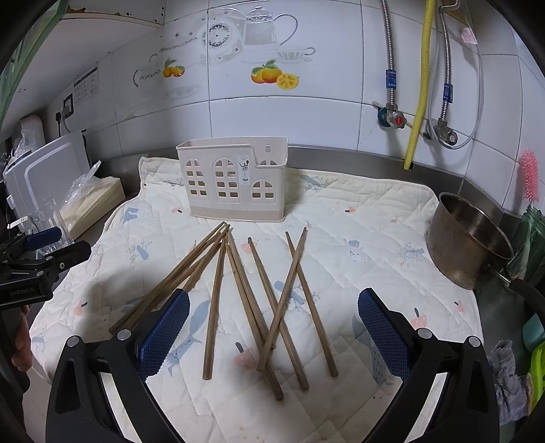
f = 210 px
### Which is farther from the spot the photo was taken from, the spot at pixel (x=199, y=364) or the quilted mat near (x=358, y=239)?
It would be the quilted mat near (x=358, y=239).

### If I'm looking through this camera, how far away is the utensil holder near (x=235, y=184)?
34 cm from the camera.

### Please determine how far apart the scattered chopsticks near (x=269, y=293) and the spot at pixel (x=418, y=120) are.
Best guess: 44 cm.

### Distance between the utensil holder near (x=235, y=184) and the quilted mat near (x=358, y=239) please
It's about 23 cm.

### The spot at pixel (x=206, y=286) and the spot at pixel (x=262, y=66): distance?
My estimate is 42 cm.

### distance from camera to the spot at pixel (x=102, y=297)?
I'd say 23 cm.

